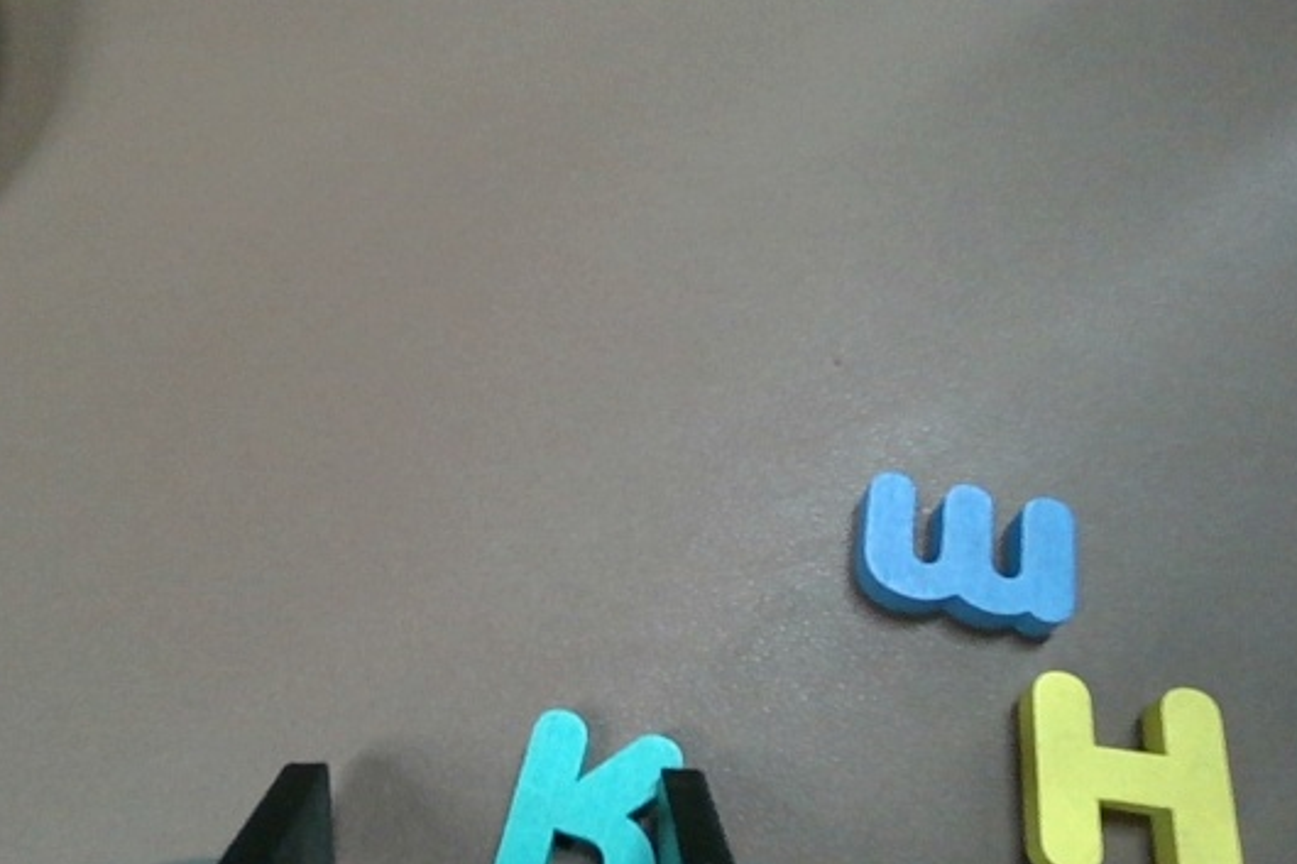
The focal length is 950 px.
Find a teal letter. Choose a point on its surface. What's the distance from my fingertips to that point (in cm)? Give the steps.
Where the fingertips would meet: pixel (488, 844), depth ≈ 16.4 cm
Teal letter: pixel (593, 806), depth ≈ 15.4 cm
Ahead = object depth - fingertip depth = 15.4 - 16.4 = -1.0 cm
Right of the fingertips ≈ 1.8 cm
Down from the fingertips ≈ -1.0 cm
Total distance = √(ahead² + right² + down²) = √((-1.0)² + 1.8² + (-1.0)²) = 2.3 cm
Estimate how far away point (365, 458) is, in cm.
19.0
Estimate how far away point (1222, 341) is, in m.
0.191
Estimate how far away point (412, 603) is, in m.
0.176
